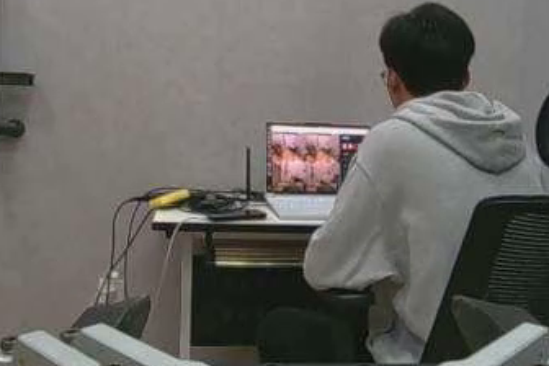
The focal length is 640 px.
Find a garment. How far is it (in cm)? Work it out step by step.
Pixel: (451, 149)
Opposite edges: (364, 288), (498, 101)
Span in the image = √((498 - 364)² + (288 - 101)²) = 230 px
Real span ≈ 43.7 cm
Distance from the camera = focal length × real span / span in the image = 640 × 43.7 / 230 = 121.6 cm
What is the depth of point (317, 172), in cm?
201.2
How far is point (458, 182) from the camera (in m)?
1.151
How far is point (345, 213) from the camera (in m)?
1.193
